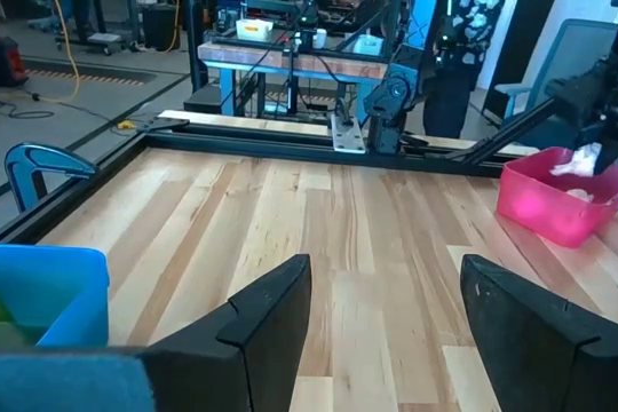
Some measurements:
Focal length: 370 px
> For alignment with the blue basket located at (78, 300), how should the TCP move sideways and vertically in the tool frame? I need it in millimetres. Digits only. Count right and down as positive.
(-172, +67)
